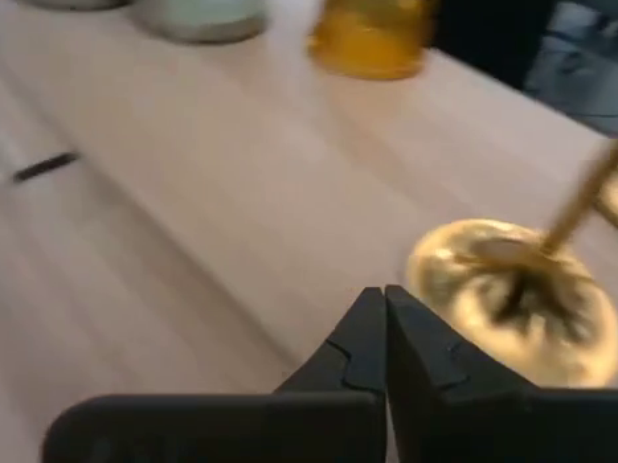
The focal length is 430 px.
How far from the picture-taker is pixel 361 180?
0.171 m

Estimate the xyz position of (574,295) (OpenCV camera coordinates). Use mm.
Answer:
(81, 20, 124)

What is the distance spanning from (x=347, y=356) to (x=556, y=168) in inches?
6.59

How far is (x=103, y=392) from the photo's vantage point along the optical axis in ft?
0.826

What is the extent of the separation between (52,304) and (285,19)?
9.18 inches

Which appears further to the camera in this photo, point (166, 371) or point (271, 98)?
point (166, 371)

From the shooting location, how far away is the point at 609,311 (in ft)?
0.407

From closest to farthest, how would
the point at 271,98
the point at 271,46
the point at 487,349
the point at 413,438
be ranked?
the point at 413,438, the point at 487,349, the point at 271,98, the point at 271,46

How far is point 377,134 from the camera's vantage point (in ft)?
0.631

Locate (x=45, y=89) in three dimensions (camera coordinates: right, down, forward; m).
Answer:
(-0.113, -0.062, 0.193)

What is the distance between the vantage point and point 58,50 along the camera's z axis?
0.215 m

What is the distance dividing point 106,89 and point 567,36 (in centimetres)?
289.3

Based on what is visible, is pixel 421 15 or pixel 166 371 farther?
pixel 166 371

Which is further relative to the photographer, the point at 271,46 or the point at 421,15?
the point at 271,46

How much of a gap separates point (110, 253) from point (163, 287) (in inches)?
2.00

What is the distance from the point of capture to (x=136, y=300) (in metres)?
0.293

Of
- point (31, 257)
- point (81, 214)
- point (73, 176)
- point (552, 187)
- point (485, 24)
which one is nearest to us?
point (552, 187)

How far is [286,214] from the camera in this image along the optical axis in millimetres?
155

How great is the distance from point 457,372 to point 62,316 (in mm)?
283

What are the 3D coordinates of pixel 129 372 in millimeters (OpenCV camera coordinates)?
(-105, 83, 260)

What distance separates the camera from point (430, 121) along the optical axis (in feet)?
0.667

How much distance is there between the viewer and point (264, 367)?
26.8 cm

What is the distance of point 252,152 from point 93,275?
7.39 inches
